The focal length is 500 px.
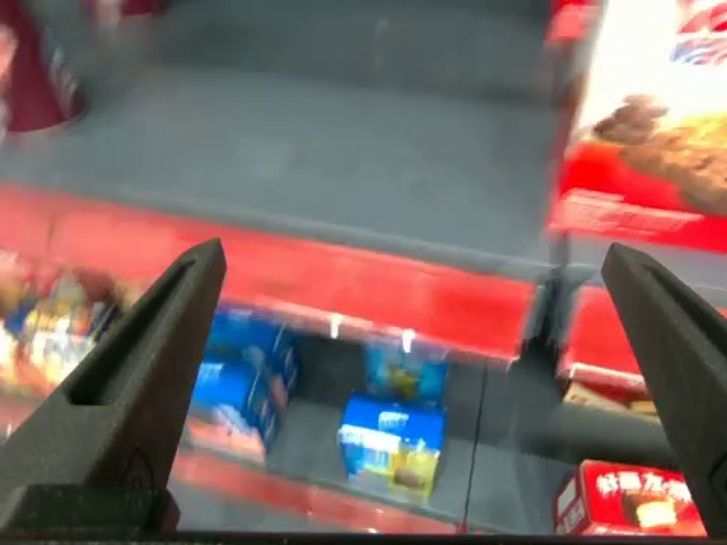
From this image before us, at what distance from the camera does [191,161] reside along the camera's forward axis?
29.4cm

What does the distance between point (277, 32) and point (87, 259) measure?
0.244 m

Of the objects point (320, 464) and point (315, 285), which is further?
point (320, 464)

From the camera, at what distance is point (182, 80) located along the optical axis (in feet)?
1.191

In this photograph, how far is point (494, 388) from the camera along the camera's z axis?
0.620 m

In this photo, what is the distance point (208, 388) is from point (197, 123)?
30.2cm

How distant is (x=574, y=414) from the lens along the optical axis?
590 mm

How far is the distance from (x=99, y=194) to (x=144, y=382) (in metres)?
0.235

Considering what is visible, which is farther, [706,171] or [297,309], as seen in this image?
[297,309]

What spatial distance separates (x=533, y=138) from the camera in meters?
0.294

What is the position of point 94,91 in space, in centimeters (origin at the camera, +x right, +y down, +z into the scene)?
(-19.1, -12.9, 35.7)

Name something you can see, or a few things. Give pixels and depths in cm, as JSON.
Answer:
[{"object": "maroon can", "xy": [6, 62], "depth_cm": 28.7}, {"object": "red wafer box", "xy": [703, 121], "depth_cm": 18.0}]

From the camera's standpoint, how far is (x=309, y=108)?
0.329m

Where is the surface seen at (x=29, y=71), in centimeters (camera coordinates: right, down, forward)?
(-19.6, -11.8, 29.6)

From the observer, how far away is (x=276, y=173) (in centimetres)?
28.3

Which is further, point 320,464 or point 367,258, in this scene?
point 320,464

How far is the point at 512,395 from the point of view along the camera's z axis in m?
0.611

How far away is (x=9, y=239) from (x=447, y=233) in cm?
25.8
